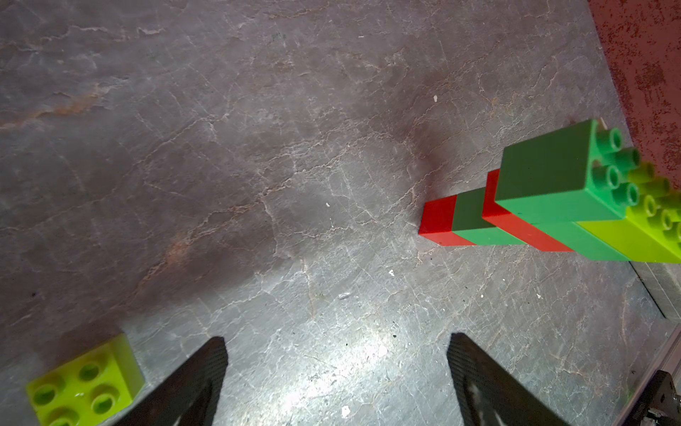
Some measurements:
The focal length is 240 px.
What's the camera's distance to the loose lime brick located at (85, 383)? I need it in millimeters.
114 millimeters

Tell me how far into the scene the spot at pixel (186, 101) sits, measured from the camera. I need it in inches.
6.6 inches

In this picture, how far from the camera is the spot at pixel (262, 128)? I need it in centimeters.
18.4 centimeters

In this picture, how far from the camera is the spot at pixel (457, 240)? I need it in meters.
0.206 meters

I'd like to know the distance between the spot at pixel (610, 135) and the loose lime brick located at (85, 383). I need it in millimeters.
257 millimeters

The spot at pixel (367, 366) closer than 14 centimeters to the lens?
no

